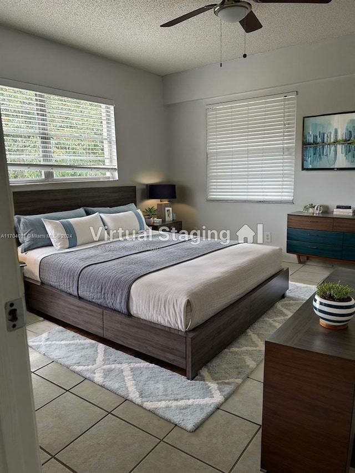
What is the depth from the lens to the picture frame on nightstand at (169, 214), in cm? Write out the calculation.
Edges: (168, 207), (169, 221)
Real size across the view ≈ 24.1 cm
Size in the image = √((169 - 168)² + (221 - 207)²) = 14 px
Focal length ≈ 350 px
Depth = focal length × real size / size in the image = 350 × 24.1 / 14 = 602.5 cm
